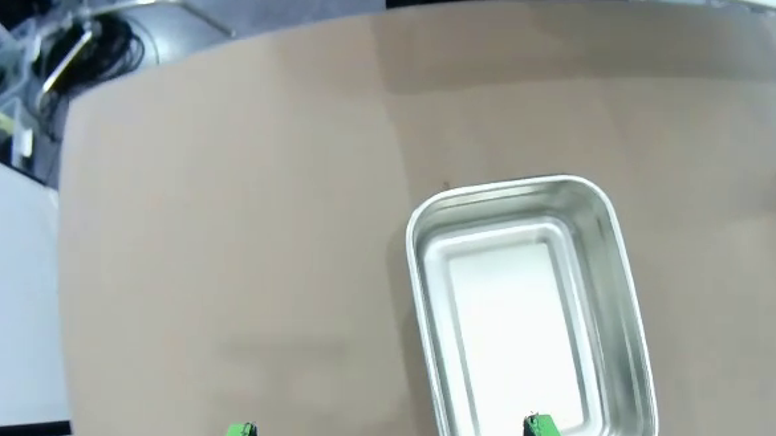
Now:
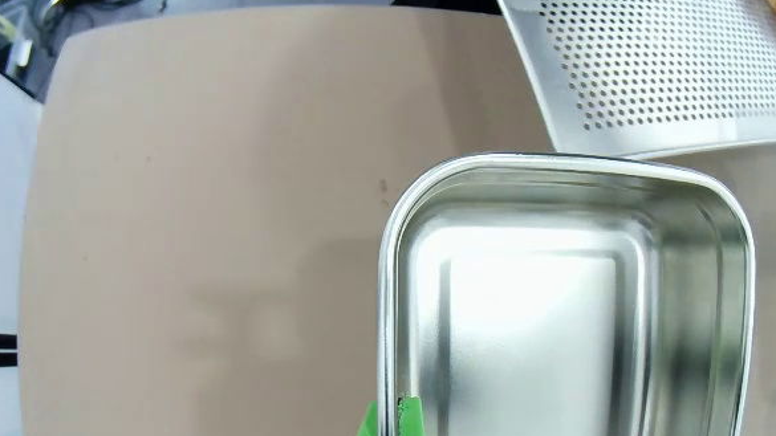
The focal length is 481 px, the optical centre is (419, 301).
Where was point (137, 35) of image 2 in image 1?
[145, 82]
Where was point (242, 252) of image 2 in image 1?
[309, 287]
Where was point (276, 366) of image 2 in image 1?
[371, 404]
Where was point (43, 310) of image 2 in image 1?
[96, 389]
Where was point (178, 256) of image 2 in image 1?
[238, 304]
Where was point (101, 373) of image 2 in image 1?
out of view
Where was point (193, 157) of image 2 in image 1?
[234, 195]
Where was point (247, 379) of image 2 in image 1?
[340, 424]
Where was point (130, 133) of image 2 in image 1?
[159, 183]
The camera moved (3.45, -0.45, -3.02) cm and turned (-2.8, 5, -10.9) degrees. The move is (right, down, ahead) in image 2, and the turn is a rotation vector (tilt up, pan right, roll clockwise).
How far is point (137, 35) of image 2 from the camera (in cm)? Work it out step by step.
Same point in image 1: (145, 82)
Lens distortion: too large to triangulate
Depth ~ 33.1 cm
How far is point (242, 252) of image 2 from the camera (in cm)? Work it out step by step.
Same point in image 1: (309, 287)
Lens distortion: too large to triangulate
Depth ~ 33.7 cm
